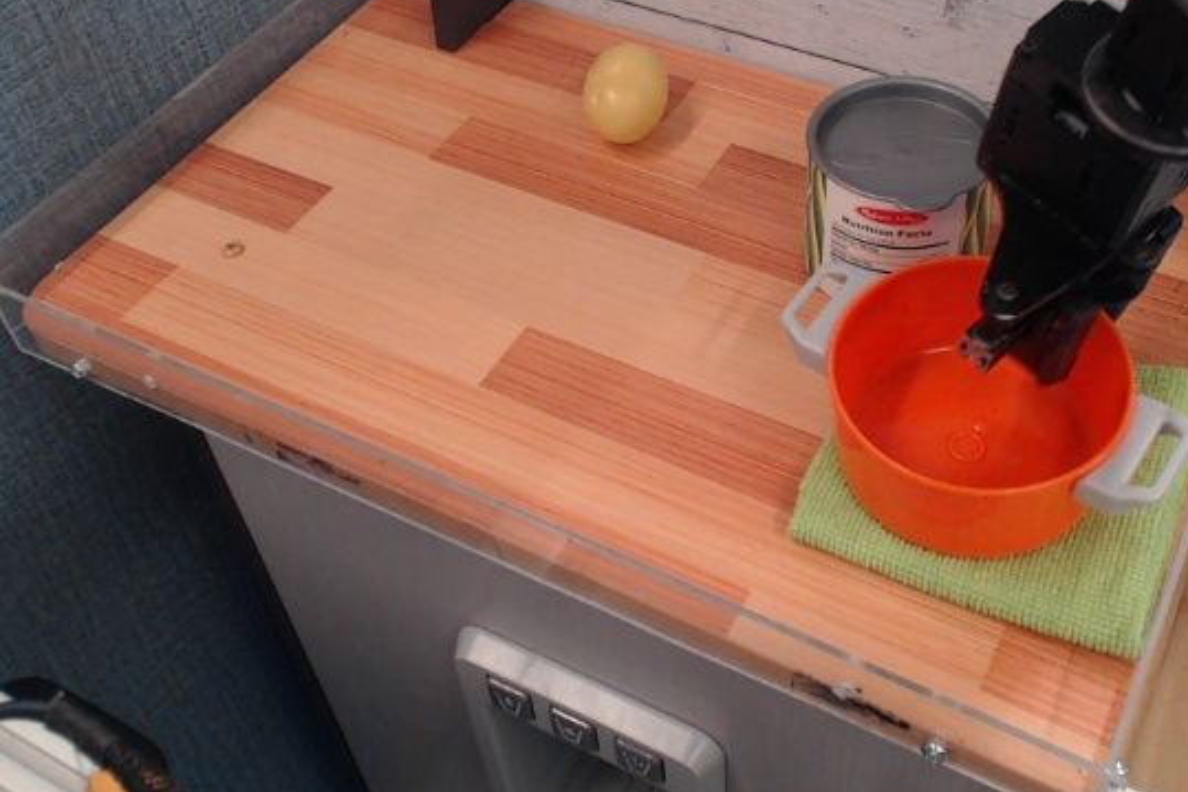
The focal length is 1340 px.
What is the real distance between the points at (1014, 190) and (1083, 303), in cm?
3.5
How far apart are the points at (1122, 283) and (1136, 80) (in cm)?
9.4
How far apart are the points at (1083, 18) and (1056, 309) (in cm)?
7.7
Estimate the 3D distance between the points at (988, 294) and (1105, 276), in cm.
7.6
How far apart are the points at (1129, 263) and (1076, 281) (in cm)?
3.6
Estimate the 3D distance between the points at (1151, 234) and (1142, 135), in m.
0.051
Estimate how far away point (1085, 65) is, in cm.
33.0
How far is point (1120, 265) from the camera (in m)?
0.393
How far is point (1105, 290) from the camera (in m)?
0.404
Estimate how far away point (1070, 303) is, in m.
0.359
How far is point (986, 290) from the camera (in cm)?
34.2
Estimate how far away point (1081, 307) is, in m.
0.359
